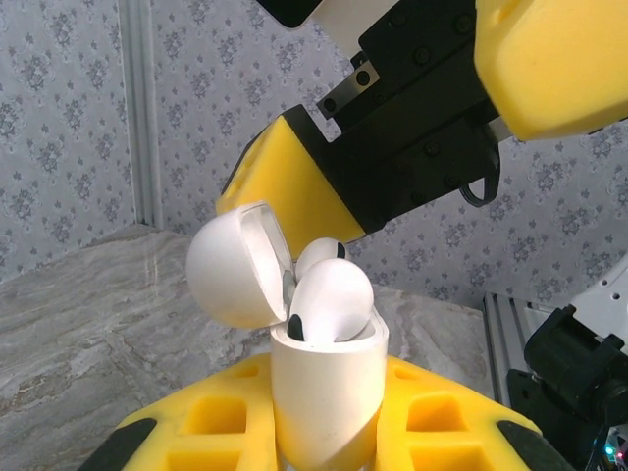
The camera sees the white charging case at (324, 393) at a depth of 6.1 centimeters.
The distance from the surface at (306, 432) to the surface at (36, 384) is 48.2 centimeters.
The camera's distance to the surface at (84, 63) is greater than its distance to the surface at (36, 384) by 24.6 centimeters.
